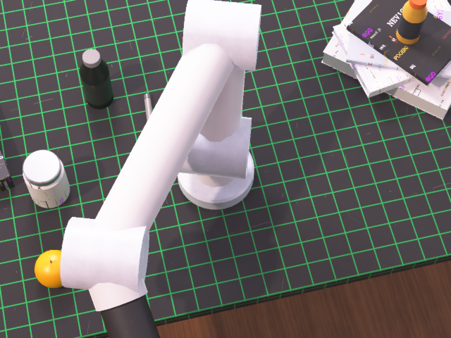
- What's the distance to the jar seen at column 46, row 179 from the camera position?
- 1.59 metres.
- Which object, the bottle seen at column 96, row 80 or the surface at column 244, row 332, has more distance to the camera?
- The surface at column 244, row 332.
- Looking at this photo, what's the depth of the surface at column 7, row 76?
- 1.80 metres.
